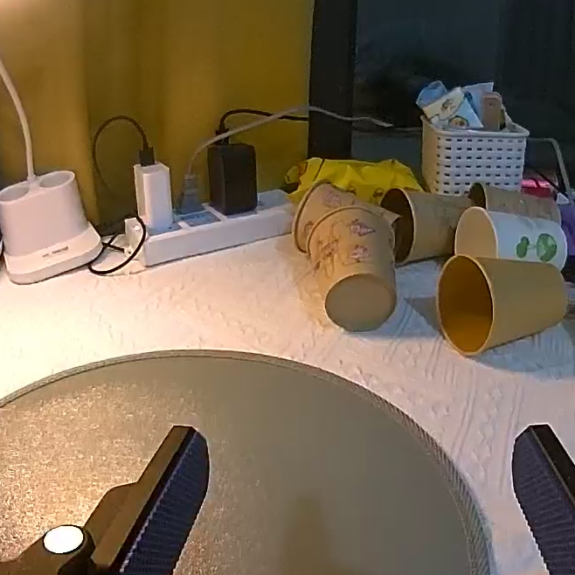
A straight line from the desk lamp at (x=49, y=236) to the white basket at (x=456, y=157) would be 42.4 cm long.
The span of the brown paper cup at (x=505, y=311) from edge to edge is 5.7 cm.
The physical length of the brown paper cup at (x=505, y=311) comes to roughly 9.7 cm.
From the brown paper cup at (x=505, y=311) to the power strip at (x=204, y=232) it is 30.6 cm.
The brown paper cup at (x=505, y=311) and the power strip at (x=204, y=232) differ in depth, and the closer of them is the brown paper cup.
